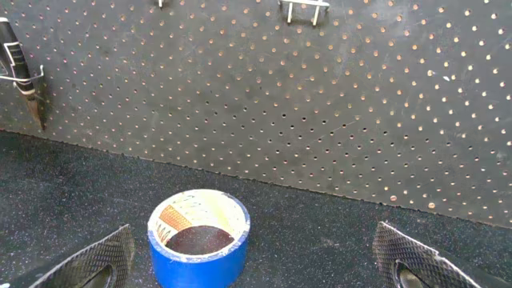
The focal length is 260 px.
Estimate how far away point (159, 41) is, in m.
0.326
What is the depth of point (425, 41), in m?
0.280
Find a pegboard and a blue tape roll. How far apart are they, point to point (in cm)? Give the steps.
Pegboard: pixel (350, 107), depth ≈ 31.9 cm
Blue tape roll: pixel (210, 270), depth ≈ 20.8 cm
Offset in the image plane ≈ 21.1 cm
Depth offset = 31.9 - 20.8 = 11.1 cm
Total distance = √(offset in the image plane² + depth offset²) = √(21.1² + 11.1²) = 23.8 cm
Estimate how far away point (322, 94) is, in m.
0.319
